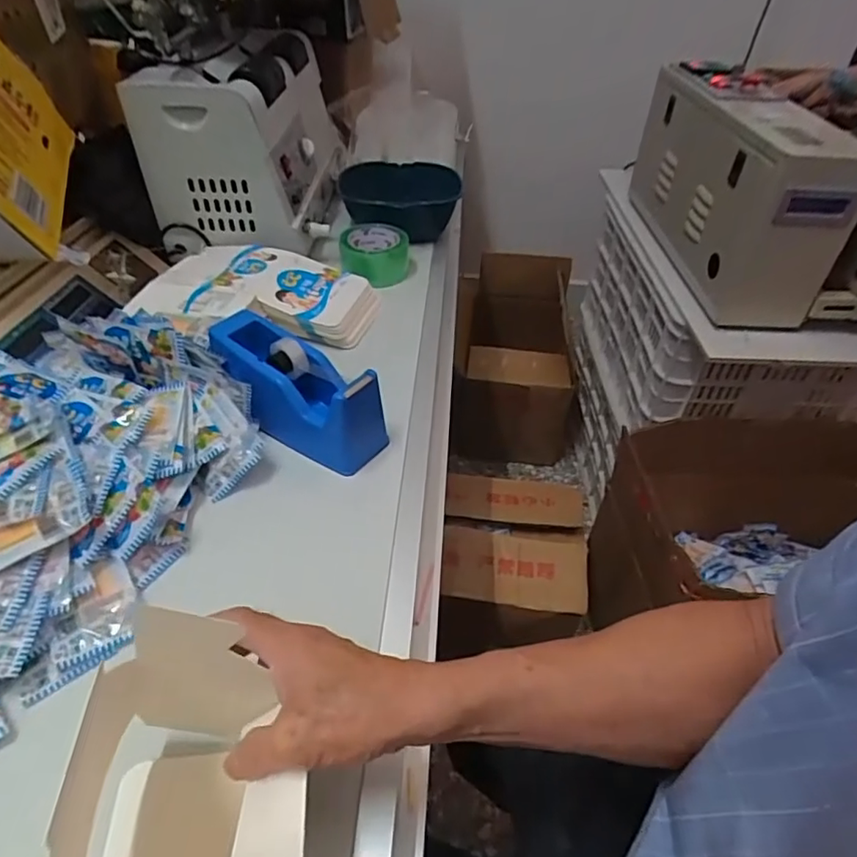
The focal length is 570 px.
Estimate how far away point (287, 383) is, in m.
0.557
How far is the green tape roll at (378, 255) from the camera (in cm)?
89.0
